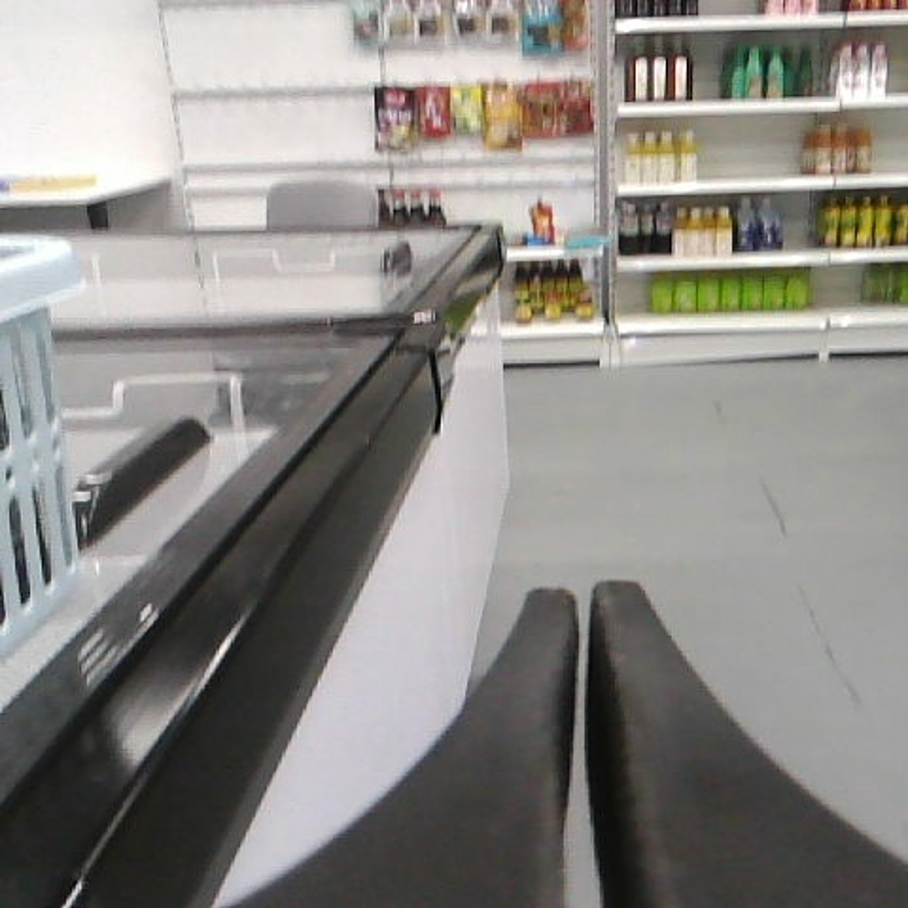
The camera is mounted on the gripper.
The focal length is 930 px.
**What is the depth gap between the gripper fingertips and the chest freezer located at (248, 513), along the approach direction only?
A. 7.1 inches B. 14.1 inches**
B

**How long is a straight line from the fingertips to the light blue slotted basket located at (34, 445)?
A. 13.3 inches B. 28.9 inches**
A

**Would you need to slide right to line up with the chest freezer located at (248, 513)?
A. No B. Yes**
A

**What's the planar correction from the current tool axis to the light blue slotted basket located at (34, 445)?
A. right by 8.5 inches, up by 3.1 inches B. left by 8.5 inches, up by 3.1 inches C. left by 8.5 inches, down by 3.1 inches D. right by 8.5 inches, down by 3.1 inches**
C

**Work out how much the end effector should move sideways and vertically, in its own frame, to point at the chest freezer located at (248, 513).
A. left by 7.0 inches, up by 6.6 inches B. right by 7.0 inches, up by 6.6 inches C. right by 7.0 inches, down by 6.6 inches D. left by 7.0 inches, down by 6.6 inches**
D

